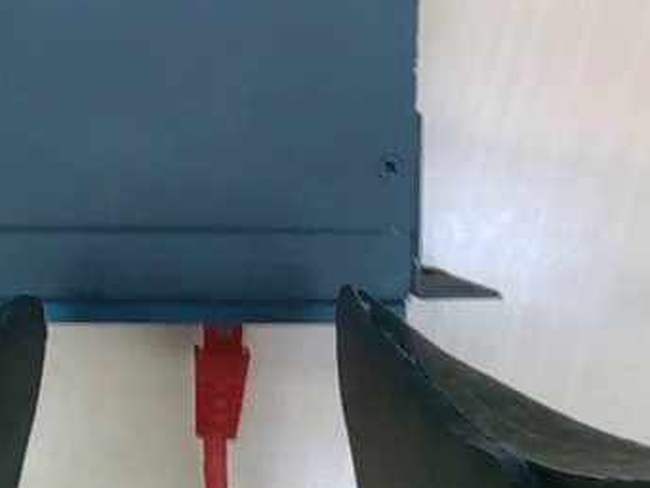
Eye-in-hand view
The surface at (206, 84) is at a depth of 15.7 centimeters.
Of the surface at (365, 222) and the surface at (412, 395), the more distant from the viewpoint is the surface at (365, 222).
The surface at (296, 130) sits 16.2 centimeters from the camera.
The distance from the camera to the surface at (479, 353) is 21.9 centimeters.
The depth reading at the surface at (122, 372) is 20.1 centimeters.
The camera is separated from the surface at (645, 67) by 22.1 centimeters.
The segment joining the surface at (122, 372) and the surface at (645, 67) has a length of 16.7 centimeters.
